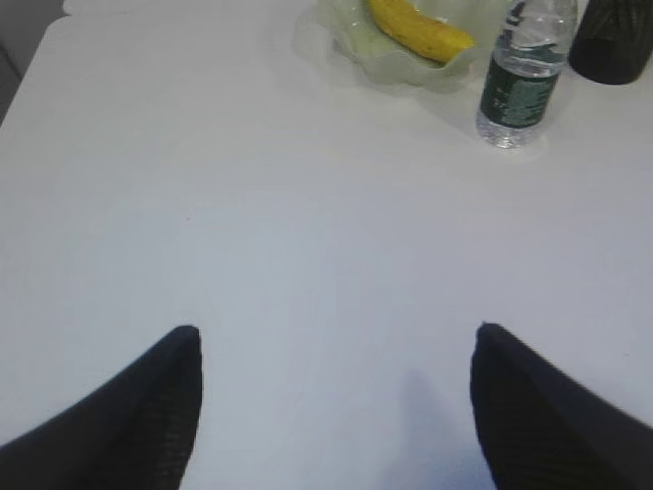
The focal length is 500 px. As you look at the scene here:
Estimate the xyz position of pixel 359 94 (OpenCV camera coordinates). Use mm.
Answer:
(35, -145, 542)

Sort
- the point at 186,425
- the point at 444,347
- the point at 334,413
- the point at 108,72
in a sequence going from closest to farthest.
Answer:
the point at 186,425 → the point at 334,413 → the point at 444,347 → the point at 108,72

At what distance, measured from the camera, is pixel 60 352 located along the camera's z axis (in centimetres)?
36.2

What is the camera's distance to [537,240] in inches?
16.45

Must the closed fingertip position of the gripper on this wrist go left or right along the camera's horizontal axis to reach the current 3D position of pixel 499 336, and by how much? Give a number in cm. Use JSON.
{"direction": "right", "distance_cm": 3.5}

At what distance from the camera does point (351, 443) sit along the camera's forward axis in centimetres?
32.1

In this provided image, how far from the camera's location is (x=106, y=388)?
0.09 metres

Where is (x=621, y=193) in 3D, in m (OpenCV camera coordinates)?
(0.261, -0.031, 0.449)

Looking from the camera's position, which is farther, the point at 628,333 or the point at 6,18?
the point at 6,18

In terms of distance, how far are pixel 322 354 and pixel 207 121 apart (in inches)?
11.08

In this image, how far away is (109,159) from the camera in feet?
1.59

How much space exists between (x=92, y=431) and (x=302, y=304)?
309 mm

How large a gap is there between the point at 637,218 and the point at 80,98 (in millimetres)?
554

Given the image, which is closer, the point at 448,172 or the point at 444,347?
the point at 444,347

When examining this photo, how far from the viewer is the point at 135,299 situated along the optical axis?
38.8 centimetres

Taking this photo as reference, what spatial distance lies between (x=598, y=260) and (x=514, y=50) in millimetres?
183

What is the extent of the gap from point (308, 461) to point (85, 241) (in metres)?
0.26

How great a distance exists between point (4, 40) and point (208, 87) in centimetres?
94.7

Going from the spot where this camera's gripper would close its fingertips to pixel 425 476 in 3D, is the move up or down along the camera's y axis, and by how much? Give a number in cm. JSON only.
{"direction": "down", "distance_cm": 12.0}

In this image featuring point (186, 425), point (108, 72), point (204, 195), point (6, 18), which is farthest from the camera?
point (6, 18)

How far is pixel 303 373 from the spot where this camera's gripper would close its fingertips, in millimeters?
240

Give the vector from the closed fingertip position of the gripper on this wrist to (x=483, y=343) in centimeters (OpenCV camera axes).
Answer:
(3.2, -0.7, -1.1)

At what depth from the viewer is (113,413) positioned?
0.265ft

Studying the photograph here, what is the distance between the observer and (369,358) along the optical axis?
1.168 feet

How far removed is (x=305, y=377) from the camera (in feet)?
1.14

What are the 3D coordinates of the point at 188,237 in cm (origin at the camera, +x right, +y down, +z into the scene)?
(-11.7, 0.7, 42.5)
